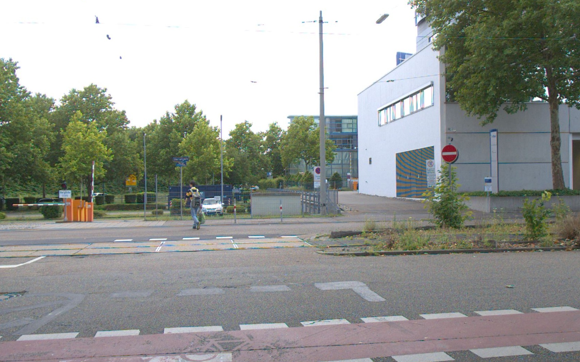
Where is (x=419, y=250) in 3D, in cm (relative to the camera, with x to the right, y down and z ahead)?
(290, 147, 1309)

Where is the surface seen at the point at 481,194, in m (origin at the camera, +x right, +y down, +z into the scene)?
(10.44, 0.67, 31.88)

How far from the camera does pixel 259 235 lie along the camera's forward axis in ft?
63.5

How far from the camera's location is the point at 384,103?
50251mm

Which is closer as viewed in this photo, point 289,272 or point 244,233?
point 289,272

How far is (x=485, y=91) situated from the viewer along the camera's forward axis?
94.9 ft

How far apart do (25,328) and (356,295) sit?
13.6ft

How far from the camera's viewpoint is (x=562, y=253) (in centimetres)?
1258

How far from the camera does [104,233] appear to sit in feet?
71.8

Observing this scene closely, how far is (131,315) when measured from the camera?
711 cm

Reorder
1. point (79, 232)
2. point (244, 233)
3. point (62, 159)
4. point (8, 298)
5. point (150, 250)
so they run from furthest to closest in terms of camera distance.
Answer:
point (62, 159) > point (79, 232) > point (244, 233) > point (150, 250) > point (8, 298)

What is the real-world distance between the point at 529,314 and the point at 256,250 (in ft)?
28.9

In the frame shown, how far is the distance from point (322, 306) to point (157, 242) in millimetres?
11027

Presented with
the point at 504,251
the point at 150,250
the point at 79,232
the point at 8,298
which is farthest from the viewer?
the point at 79,232

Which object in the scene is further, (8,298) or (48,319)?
(8,298)

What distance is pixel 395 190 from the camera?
1866 inches

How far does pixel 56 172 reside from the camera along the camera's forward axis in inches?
2878

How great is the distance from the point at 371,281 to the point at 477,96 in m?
23.0

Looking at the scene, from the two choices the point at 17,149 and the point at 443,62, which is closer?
the point at 443,62

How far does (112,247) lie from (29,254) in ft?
7.06

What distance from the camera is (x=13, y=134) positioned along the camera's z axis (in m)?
72.3

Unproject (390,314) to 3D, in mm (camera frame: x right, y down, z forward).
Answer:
(1189, 1503, 6939)

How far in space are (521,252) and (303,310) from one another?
7.56 metres
